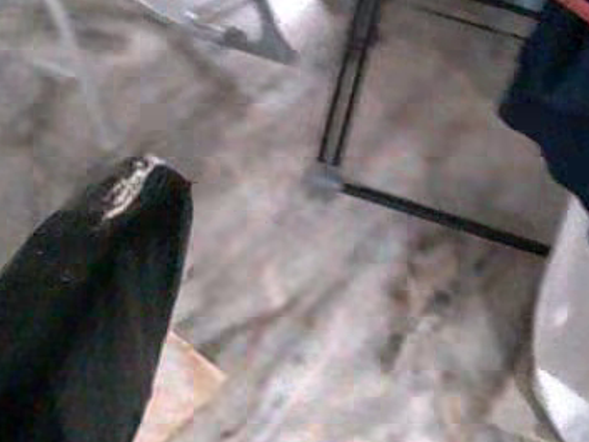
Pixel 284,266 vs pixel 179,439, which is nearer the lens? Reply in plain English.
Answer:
Pixel 179,439 is closest.
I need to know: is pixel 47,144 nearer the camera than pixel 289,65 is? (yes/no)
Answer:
Yes
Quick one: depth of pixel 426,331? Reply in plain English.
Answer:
About 968 mm.
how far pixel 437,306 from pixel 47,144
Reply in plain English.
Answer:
Best guess: 677 mm.
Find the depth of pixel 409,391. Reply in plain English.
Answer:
It's roughly 907 mm from the lens.
